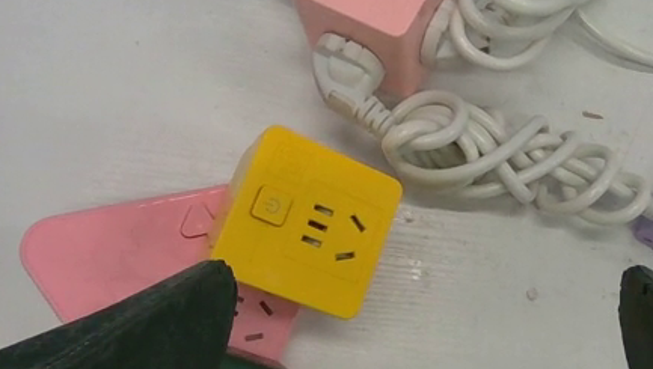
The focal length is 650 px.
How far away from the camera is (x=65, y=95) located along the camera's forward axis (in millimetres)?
355

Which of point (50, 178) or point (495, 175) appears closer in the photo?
point (495, 175)

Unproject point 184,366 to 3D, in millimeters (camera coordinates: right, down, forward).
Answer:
(-26, 35, 129)

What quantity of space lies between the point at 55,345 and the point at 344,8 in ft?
0.690

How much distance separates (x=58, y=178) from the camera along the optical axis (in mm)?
346

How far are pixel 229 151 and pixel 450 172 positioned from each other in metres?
0.118

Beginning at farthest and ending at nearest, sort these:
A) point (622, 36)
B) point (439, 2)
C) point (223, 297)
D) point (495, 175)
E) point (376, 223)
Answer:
point (622, 36)
point (495, 175)
point (439, 2)
point (376, 223)
point (223, 297)

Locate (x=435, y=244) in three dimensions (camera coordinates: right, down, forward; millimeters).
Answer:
(58, 32, 340)

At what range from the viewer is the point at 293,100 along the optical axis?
14.00 inches

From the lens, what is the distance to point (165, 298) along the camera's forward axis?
123 millimetres

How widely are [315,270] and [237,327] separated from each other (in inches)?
2.72

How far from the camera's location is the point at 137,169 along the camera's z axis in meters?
0.347

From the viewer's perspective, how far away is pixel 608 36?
354 mm

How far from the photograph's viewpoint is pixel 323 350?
328 mm

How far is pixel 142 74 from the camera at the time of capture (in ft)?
1.175

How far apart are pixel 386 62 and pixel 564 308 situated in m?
0.161

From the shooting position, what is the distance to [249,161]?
257mm

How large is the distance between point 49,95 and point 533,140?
0.243 metres

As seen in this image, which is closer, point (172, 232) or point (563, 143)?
point (172, 232)

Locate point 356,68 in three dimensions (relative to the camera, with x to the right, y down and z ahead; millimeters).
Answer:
(15, -52, 297)

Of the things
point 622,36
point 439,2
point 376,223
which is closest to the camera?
point 376,223

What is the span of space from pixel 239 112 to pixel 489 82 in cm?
13.7

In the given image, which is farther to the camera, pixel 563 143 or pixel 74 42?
pixel 74 42
